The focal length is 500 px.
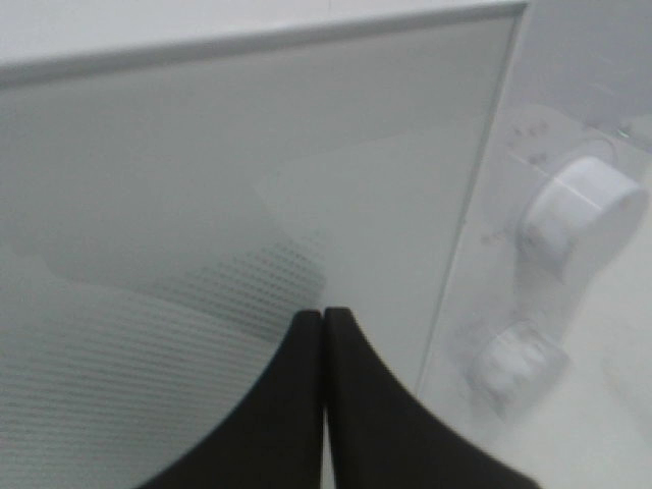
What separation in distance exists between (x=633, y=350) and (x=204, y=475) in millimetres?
393

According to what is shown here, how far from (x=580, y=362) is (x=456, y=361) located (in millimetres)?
201

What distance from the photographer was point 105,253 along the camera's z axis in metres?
0.092

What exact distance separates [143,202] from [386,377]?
0.053 meters

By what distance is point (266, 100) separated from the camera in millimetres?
95

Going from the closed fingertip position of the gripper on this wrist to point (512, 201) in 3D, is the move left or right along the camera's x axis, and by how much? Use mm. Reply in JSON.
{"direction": "right", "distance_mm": 58}

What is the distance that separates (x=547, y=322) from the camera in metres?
0.226

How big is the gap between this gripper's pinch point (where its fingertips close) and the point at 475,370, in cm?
11.5

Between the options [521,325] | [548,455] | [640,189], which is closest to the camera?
[640,189]

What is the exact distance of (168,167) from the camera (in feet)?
0.297

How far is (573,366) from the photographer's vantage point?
1.164 ft

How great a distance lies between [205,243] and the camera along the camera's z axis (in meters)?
0.102

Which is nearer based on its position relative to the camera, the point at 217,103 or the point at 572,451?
the point at 217,103

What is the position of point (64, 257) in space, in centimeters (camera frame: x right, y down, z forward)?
(-4.5, 0.6, 8.8)

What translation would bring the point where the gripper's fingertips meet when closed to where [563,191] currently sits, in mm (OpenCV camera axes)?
(71, -41, 29)

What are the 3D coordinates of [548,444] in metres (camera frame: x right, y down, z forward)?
(0.137, 0.136, 0.310)

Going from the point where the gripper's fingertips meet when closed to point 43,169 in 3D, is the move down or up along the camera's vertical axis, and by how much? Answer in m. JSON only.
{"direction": "up", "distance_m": 0.040}

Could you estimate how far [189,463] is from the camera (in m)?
0.064

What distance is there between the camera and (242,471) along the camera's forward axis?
61mm

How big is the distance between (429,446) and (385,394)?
15 millimetres

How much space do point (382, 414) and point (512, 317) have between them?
0.482ft

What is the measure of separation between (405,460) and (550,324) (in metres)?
0.192

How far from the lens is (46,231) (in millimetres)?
85

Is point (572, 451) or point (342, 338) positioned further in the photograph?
point (572, 451)

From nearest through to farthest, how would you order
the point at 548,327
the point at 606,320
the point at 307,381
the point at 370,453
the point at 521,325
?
the point at 370,453
the point at 307,381
the point at 521,325
the point at 548,327
the point at 606,320

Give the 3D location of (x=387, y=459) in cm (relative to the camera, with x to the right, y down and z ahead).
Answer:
(0.8, 3.0, 6.3)

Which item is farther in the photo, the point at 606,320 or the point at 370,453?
the point at 606,320
